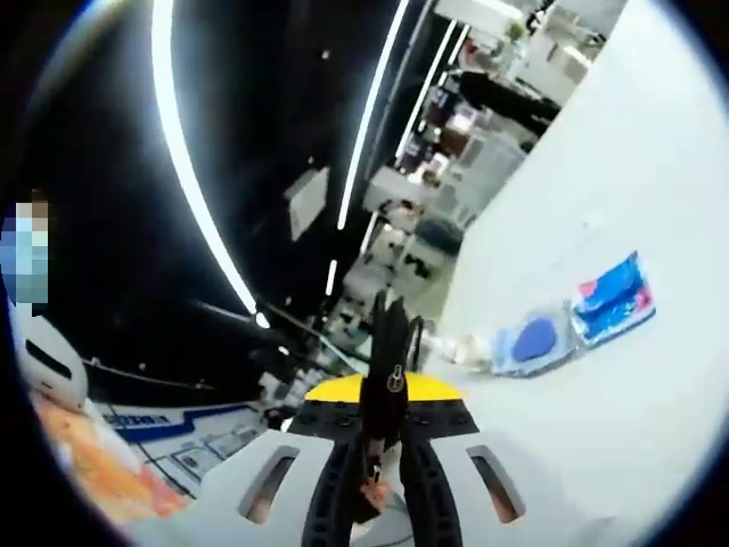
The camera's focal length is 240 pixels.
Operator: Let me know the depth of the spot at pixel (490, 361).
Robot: 1.4 ft or so.
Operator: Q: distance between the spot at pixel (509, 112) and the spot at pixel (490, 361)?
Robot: Roughly 8.5 ft.
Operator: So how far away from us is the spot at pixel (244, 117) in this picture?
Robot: Looks like 5.7 ft.
